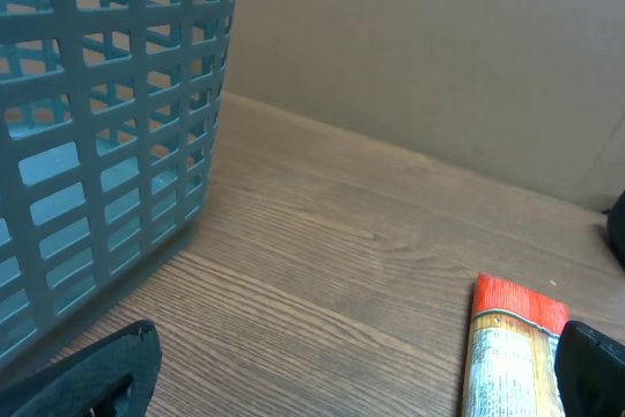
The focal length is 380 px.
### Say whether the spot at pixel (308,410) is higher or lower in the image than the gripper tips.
lower

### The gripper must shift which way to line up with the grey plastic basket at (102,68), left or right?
left

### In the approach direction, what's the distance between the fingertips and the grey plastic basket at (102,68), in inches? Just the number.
4.3

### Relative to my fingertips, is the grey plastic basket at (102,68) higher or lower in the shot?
higher

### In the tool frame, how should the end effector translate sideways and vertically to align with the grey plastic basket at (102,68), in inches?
left by 4.5, up by 2.2

